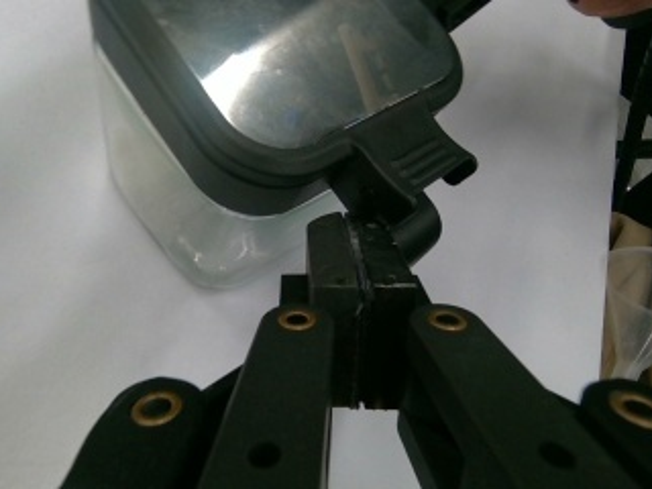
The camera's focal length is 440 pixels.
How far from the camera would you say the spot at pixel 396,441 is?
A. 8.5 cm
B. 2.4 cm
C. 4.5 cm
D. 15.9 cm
D
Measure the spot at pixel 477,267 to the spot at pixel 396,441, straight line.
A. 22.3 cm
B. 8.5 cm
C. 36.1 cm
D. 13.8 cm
B
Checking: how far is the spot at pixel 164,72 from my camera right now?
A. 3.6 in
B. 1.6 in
A
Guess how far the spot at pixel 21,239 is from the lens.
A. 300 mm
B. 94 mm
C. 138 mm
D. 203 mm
C
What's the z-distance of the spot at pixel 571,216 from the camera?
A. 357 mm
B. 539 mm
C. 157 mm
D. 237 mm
D
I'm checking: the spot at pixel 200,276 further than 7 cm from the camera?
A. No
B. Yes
B
